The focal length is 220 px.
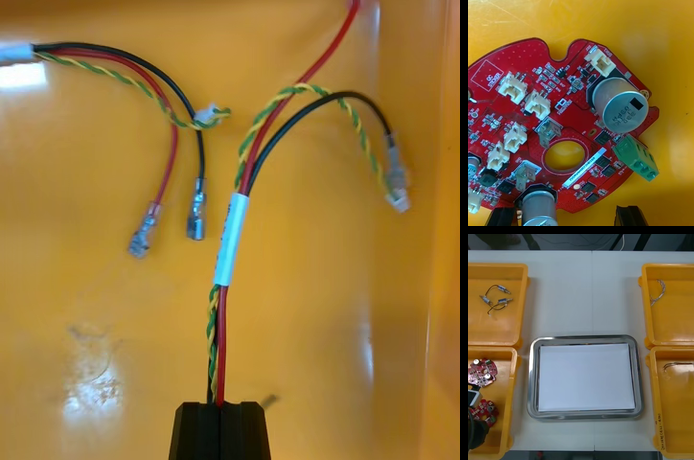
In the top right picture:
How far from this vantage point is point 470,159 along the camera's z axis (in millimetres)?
86

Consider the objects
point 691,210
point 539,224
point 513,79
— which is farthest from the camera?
point 691,210

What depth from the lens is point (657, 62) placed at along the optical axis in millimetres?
94

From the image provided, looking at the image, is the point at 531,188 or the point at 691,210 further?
the point at 691,210

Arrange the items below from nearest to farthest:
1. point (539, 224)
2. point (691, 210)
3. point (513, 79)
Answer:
point (513, 79) < point (539, 224) < point (691, 210)

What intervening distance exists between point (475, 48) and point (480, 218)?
9.1cm

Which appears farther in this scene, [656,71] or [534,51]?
[656,71]

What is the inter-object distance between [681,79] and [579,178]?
0.214 ft

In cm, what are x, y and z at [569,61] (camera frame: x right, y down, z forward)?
(-0.4, -1.8, 7.8)

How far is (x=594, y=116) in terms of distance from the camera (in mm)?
92

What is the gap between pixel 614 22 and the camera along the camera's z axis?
0.086 metres

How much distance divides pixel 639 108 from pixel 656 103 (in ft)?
0.102

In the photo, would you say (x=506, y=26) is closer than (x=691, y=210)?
Yes

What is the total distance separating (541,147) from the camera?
92mm

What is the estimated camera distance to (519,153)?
3.60 inches

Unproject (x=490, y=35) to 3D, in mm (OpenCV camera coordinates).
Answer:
(-35, -30, 83)

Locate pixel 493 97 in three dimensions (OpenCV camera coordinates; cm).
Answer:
(-3.2, -0.6, 7.8)

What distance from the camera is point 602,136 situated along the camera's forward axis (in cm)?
9.8

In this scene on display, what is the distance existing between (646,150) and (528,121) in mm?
57

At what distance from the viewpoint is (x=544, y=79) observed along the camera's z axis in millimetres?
79

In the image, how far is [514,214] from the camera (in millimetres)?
100

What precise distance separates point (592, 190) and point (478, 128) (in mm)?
64

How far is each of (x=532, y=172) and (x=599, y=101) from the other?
0.150 ft
